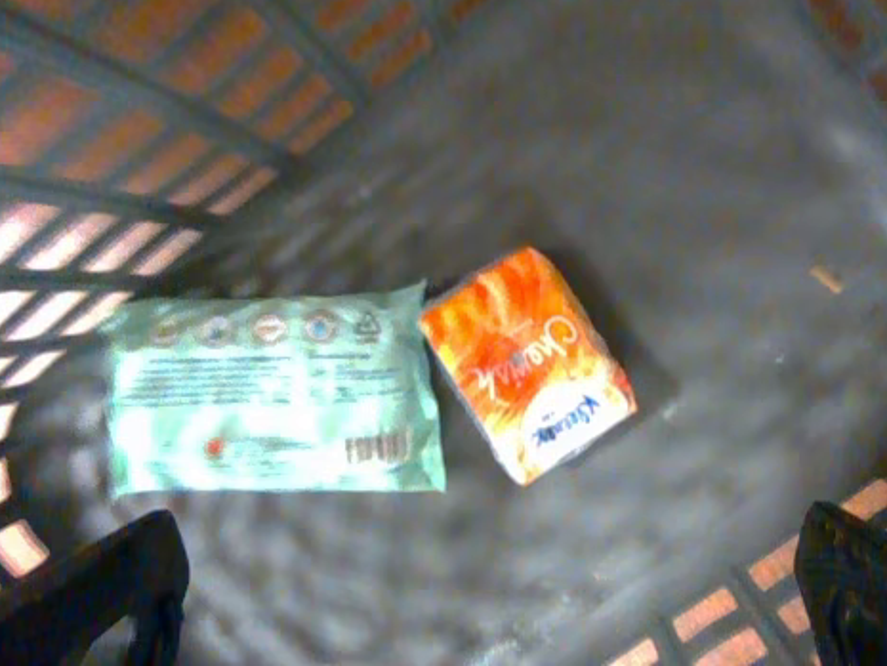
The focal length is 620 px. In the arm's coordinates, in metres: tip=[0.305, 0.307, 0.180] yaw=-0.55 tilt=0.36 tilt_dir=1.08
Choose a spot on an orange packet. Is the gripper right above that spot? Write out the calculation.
Orange packet: pixel (535, 371)
Spot straight below the gripper: (502, 382)
Gap right in the picture: about 0.012 m
Gap up in the picture: about 0.004 m
Picture right, in the arm's axes = (cos(yaw), sin(yaw)) = (cos(-0.55), sin(-0.55)) = (0.853, -0.523)
Picture up, in the arm's axes = (-sin(yaw), cos(yaw)) = (0.523, 0.853)
Move = gap right * picture right + gap up * picture up = 0.012 * (0.853, -0.523) + 0.004 * (0.523, 0.853) = (0.012, -0.003) m
Target = tip + move = (0.305, 0.307) + (0.012, -0.003) = (0.317, 0.304) m
Distance to move = sqrt(0.012^2 + (-0.003)^2) = 0.012 m
Lined up (within 0.02 m)? 0.012 < 0.02, so yes
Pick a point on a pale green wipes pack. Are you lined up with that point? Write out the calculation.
Pale green wipes pack: pixel (275, 399)
Spot straight below the gripper: (502, 382)
Gap right in the picture: about -0.082 m
Gap up in the picture: about -0.008 m
Picture right, in the arm's axes = (cos(yaw), sin(yaw)) = (cos(-0.55), sin(-0.55)) = (0.853, -0.523)
Picture up, in the arm's axes = (-sin(yaw), cos(yaw)) = (0.523, 0.853)
Move = gap right * picture right + gap up * picture up = -0.082 * (0.853, -0.523) + (-0.008) * (0.523, 0.853) = (-0.074, 0.036) m
Target = tip + move = (0.305, 0.307) + (-0.074, 0.036) = (0.231, 0.343) m
Distance to move = sqrt((-0.074)^2 + 0.036^2) = 0.082 m
Lined up (within 0.02 m)? 0.082 >= 0.02, so no
